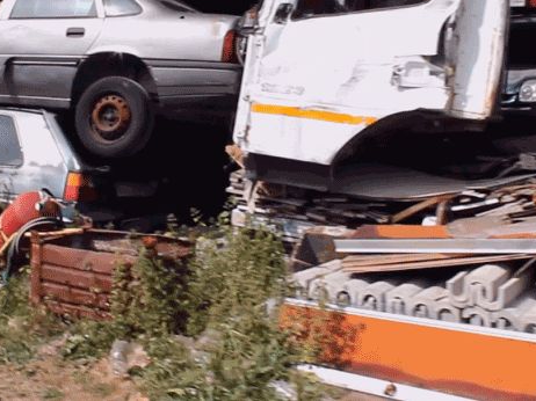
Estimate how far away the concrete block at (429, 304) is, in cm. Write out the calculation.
Endpoints: (407, 314), (446, 290)
Physical size: about 19.1 cm
Apparent size = sqrt((446 - 407)^2 + (314 - 290)^2) = 46 px
Focal length: about 950 px
Depth = focal length * physical size / apparent size = 950 * 19.1 / 46 = 394.5 cm
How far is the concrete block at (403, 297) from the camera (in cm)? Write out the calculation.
Endpoints: (385, 310), (423, 287)
Physical size: about 18.9 cm
Apparent size = sqrt((423 - 385)^2 + (310 - 287)^2) = 44 px
Depth = focal length * physical size / apparent size = 950 * 18.9 / 44 = 408.1 cm
